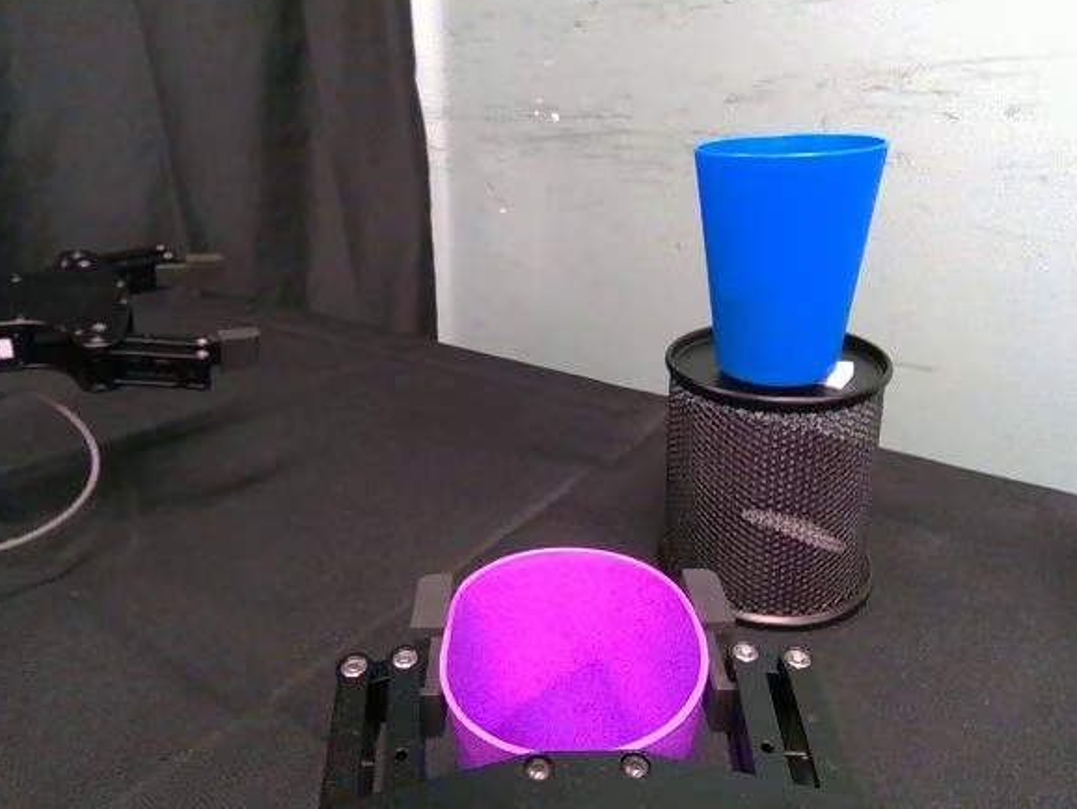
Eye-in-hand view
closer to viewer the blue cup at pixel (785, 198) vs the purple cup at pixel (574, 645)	the purple cup
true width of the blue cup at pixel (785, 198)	5.0 cm
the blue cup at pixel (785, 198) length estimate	9.5 cm
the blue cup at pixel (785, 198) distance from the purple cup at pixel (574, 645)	14.8 cm
